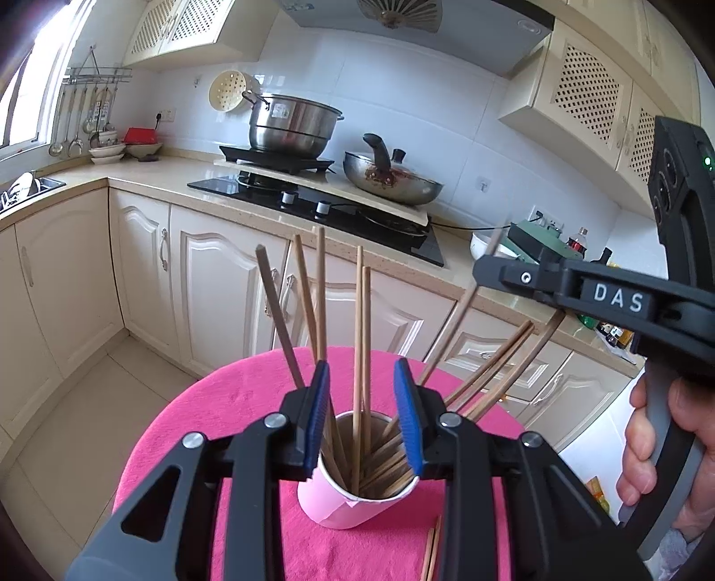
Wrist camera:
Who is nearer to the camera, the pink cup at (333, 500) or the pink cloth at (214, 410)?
the pink cup
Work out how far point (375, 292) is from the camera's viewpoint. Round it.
roughly 63 centimetres
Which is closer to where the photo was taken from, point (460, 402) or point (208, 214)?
point (460, 402)
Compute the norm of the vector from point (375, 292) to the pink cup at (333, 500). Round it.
roughly 50 centimetres
